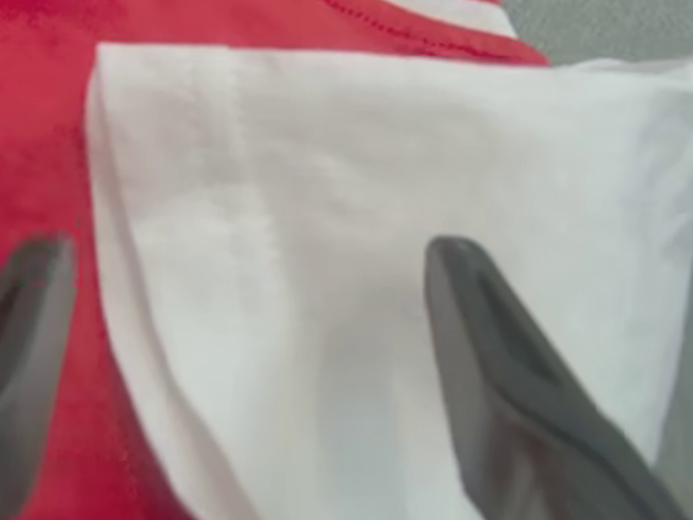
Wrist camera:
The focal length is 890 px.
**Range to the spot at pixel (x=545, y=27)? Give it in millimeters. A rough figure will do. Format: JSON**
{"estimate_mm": 234}

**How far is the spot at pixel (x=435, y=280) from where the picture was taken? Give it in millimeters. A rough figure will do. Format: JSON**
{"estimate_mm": 100}

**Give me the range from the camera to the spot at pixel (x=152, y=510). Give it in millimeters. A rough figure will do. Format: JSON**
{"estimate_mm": 114}

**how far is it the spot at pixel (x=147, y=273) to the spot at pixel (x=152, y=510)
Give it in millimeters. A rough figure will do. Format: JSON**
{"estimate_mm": 31}

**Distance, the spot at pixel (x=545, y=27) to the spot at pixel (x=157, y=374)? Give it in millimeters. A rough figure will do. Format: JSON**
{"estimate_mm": 161}

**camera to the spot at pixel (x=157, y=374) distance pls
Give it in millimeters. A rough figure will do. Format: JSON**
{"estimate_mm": 113}

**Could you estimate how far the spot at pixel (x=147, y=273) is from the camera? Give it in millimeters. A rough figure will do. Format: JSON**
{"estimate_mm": 114}

